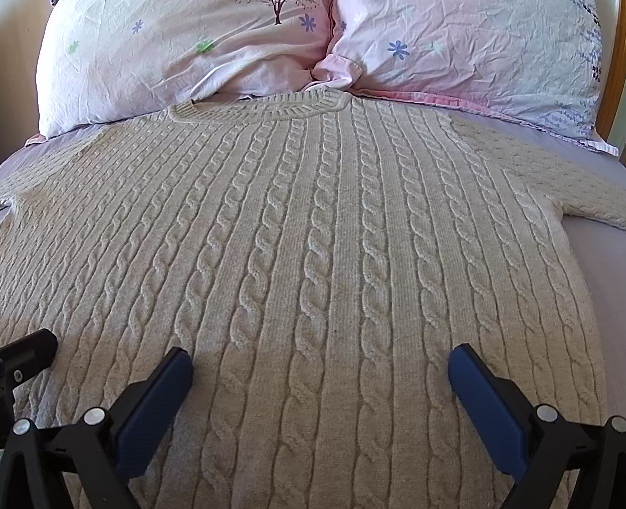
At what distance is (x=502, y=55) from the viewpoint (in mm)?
266

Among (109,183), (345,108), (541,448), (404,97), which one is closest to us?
(541,448)

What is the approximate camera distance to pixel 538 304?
12.2 cm

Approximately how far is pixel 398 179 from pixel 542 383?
15.2 centimetres

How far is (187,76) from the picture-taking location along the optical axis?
32.6cm

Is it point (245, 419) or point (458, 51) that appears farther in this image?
point (458, 51)

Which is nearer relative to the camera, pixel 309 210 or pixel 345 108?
pixel 309 210

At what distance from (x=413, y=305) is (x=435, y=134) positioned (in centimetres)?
19.7

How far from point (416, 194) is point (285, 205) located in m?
0.082

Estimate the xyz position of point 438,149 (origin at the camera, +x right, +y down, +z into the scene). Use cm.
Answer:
(10.4, -8.8, 23.2)

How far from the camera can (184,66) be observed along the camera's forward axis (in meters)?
0.316

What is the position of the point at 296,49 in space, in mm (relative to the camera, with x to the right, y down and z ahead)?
(-23, -257, 327)

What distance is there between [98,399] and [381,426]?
114mm

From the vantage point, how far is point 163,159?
23.8 centimetres

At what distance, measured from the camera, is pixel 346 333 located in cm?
12.0

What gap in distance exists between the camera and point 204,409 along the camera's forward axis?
0.323 feet

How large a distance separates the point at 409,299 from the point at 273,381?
2.64 inches

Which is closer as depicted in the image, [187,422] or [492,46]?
[187,422]

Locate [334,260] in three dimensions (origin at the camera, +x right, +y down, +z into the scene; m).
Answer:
(0.010, 0.003, 0.148)

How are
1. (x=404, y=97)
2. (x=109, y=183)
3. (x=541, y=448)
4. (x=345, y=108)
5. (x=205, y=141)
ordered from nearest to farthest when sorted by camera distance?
(x=541, y=448) < (x=109, y=183) < (x=205, y=141) < (x=345, y=108) < (x=404, y=97)

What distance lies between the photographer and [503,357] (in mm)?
106

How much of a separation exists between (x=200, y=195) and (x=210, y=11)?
0.288m

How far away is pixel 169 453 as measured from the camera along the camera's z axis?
86 mm
